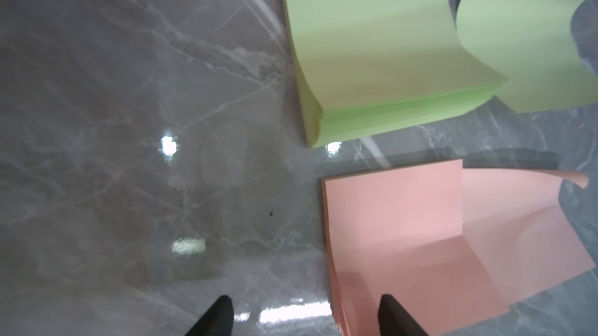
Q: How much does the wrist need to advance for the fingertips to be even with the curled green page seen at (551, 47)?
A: 7.2 cm
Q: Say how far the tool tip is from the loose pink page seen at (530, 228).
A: 14.4 cm
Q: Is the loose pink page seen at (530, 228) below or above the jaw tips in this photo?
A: above
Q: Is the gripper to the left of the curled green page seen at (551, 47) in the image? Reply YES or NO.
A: YES
